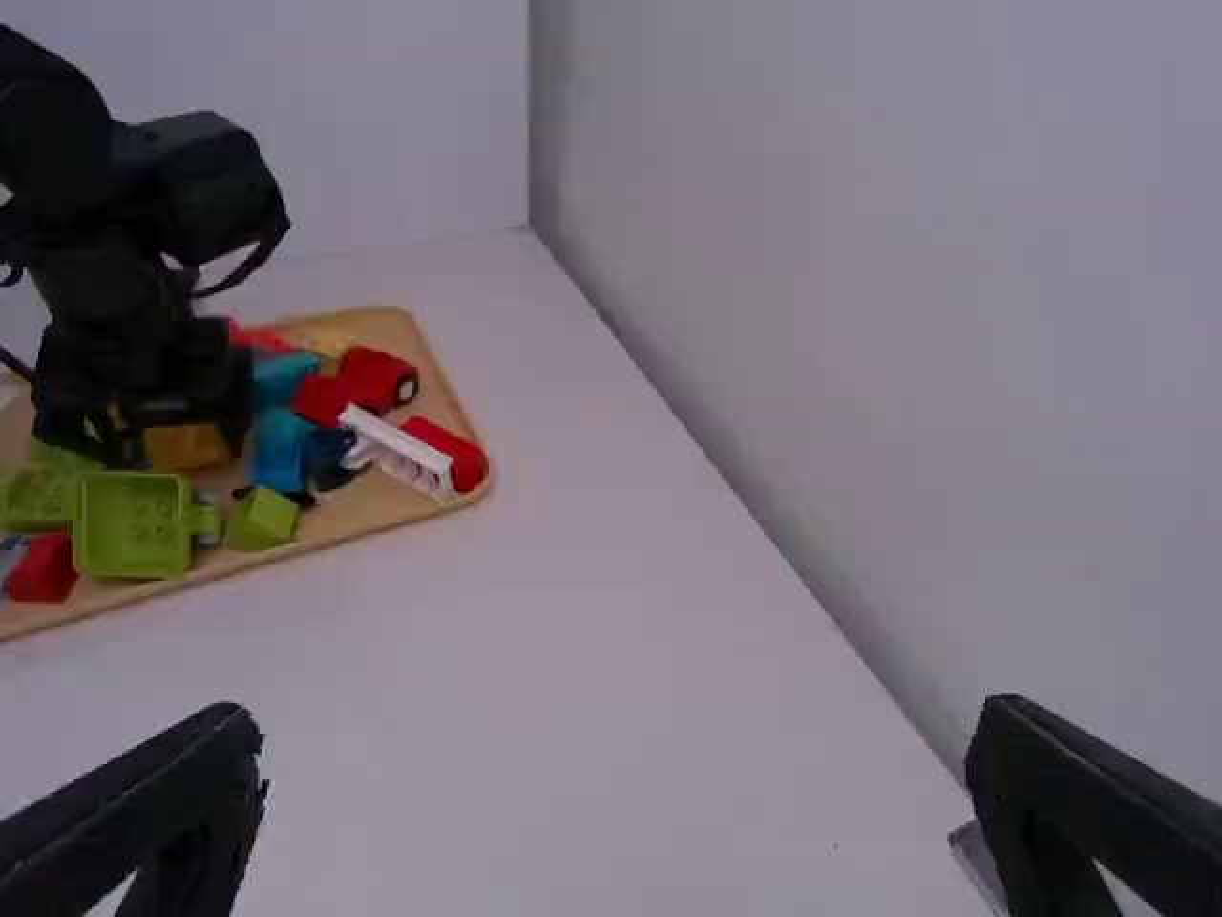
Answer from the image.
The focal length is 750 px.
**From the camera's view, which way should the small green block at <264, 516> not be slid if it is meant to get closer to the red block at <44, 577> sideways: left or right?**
Right

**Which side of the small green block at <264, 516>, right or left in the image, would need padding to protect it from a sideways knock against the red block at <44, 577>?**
Left

